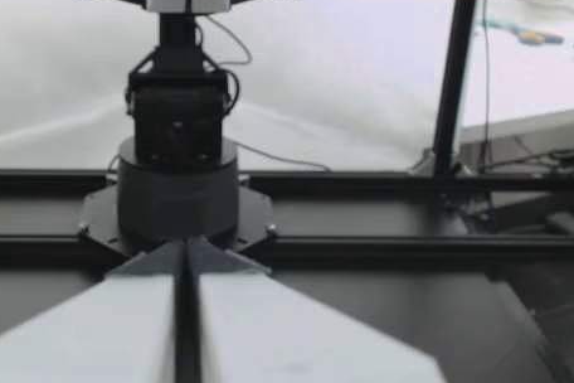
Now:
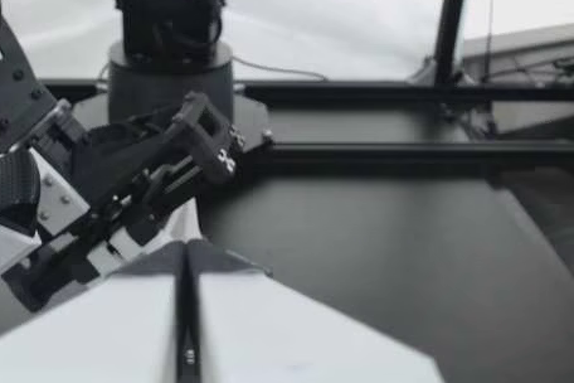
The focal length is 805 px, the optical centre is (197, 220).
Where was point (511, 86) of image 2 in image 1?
[509, 177]
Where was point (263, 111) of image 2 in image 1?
[267, 204]
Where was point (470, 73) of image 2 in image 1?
[468, 164]
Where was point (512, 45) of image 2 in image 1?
[511, 133]
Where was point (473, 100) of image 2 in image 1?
[472, 189]
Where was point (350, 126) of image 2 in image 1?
[352, 218]
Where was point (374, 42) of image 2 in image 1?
[375, 132]
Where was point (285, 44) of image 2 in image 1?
[289, 133]
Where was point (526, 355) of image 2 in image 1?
out of view
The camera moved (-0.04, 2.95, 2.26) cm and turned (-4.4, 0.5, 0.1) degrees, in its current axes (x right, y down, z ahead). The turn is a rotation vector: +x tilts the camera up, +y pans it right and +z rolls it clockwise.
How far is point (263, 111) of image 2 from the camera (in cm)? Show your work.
Match in image 1: (267, 204)
Lens distortion: small
With the camera's turn undone = (267, 204) rotated by (4.4, -0.5, -0.1) degrees = (260, 142)
Parallax in y = 142 - 111 = 31 px
Pixels from centre = 142 - 220 = -78 px
Depth = (focal length · move down - pixels from centre · move ahead) / parallax = (805 · 2.95 - (-78) · 2.26) / 31 = (2374.75 - (-176.28)) / 31 = 2551.03 / 31 = 82.3 cm
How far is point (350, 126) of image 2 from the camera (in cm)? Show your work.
Match in image 1: (352, 218)
Lens distortion: small
With the camera's turn undone = (352, 218) rotated by (4.4, -0.5, -0.1) degrees = (345, 156)
Parallax in y = 156 - 126 = 30 px
Pixels from centre = 156 - 220 = -64 px
Depth = (focal length · move down - pixels from centre · move ahead) / parallax = (805 · 2.95 - (-64) · 2.26) / 30 = (2374.75 - (-144.64)) / 30 = 2519.39 / 30 = 84.0 cm
